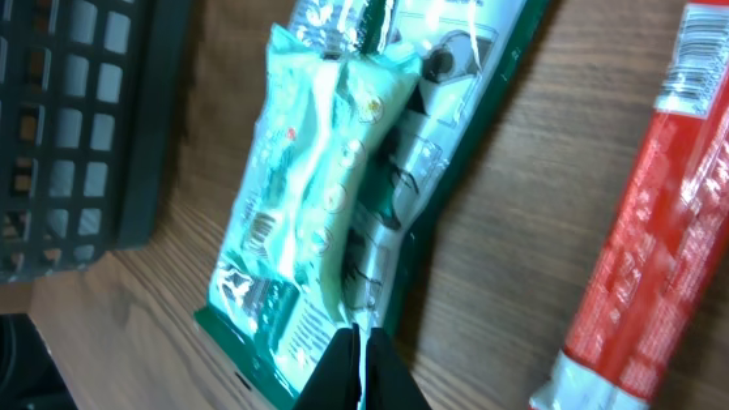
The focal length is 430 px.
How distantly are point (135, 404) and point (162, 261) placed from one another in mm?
141

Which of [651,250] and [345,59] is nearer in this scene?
[651,250]

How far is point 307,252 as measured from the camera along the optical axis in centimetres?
18.0

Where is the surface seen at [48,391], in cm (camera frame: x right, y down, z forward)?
(-90.7, 53.5, 121.4)

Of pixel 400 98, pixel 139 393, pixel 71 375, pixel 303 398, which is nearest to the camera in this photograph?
pixel 303 398

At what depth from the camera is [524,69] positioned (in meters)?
0.16

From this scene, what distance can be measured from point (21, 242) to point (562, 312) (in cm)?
33.8

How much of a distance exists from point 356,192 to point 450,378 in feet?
0.29

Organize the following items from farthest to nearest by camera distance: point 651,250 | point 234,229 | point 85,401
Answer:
point 85,401 > point 234,229 > point 651,250

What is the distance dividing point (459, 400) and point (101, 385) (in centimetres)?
41.9

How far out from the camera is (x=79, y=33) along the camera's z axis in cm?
27.5

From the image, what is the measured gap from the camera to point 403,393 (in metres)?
0.07

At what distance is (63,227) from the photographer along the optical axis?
0.31 meters

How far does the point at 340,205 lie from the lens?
0.555 ft

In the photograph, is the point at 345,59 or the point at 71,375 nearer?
the point at 345,59

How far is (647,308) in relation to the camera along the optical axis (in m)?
0.12

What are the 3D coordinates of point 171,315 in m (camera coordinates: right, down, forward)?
(-0.155, 0.088, 0.340)

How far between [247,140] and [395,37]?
0.13 meters

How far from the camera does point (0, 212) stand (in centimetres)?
27.4

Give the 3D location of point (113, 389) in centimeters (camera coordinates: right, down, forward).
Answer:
(-24.7, 18.2, 41.6)

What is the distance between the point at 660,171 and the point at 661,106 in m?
0.02

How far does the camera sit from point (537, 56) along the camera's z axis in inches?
6.24
